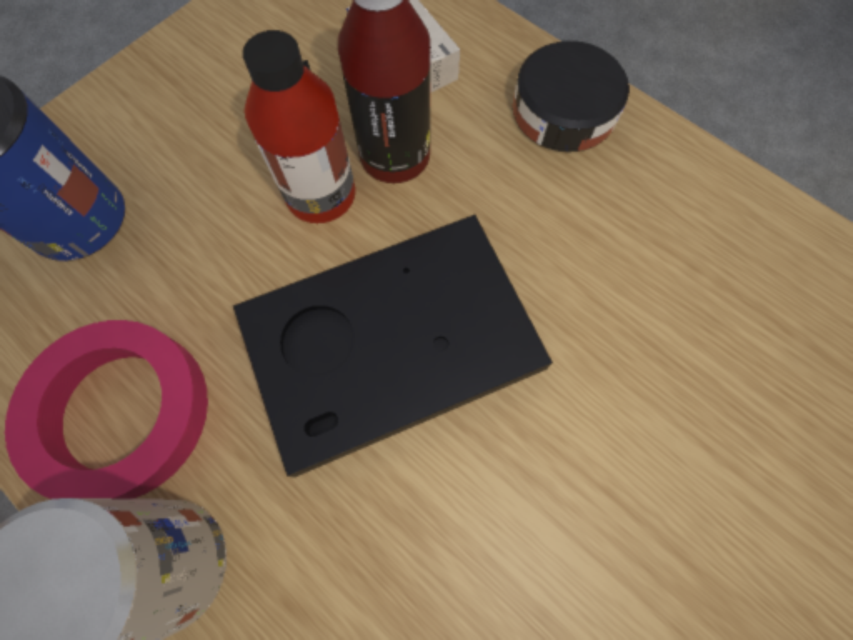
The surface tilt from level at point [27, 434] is 0°.
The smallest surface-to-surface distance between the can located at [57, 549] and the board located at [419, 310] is 5.1 cm.
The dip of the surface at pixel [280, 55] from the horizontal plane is 0°.
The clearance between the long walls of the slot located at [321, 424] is 1.1 cm.
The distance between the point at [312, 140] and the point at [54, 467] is 24.8 cm.
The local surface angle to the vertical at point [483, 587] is 90°.
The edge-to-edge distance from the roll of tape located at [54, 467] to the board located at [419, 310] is 3.6 cm.
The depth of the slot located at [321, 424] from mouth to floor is 1.5 cm.
